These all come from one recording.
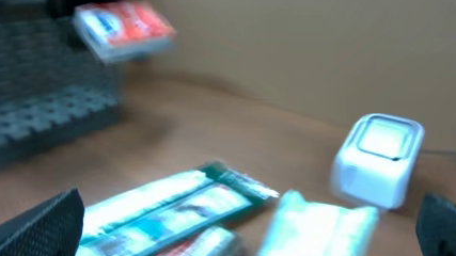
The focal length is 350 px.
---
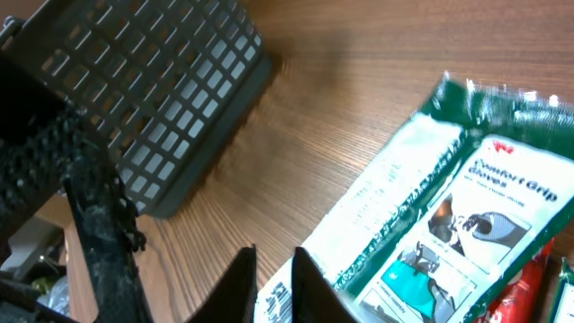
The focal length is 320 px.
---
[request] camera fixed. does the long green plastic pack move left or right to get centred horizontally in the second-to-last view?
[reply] Left.
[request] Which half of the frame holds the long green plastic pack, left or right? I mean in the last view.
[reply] Right.
